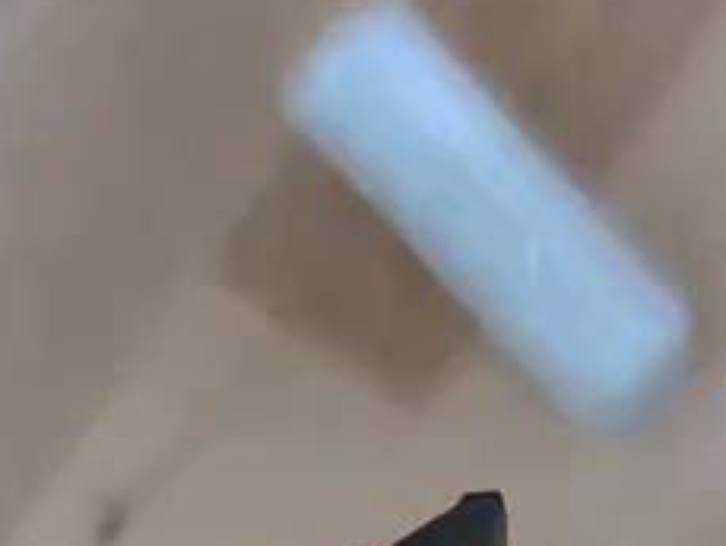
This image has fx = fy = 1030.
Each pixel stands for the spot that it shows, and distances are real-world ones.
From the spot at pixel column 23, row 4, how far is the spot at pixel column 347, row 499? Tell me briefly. My estimate is 3.9 in.
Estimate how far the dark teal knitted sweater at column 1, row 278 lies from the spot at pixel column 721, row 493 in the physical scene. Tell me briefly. I can't see the dark teal knitted sweater here.
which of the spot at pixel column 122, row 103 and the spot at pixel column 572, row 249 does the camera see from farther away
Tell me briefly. I think the spot at pixel column 122, row 103.
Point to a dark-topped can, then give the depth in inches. I can't answer that: there isn't a dark-topped can in the photo.
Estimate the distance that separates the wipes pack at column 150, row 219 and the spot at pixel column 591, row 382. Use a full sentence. I'd need a view that shows the wipes pack, and this one doesn't.
